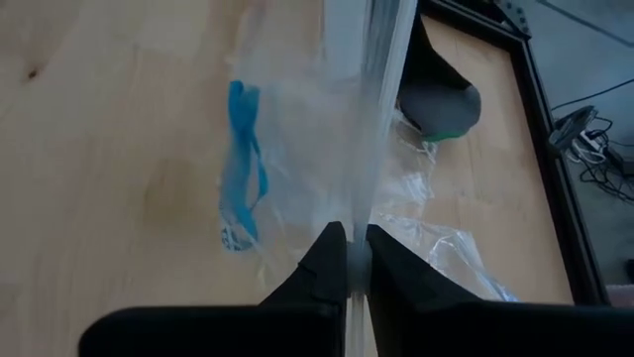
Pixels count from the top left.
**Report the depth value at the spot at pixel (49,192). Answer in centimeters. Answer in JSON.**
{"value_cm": 19.2}

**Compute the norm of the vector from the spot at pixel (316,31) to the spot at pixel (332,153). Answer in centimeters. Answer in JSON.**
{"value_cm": 13.9}

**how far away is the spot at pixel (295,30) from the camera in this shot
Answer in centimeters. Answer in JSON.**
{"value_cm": 31.8}

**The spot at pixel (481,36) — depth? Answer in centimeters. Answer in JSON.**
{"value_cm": 43.3}

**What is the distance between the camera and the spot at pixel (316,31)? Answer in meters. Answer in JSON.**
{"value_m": 0.328}

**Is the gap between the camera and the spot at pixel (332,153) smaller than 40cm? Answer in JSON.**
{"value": true}

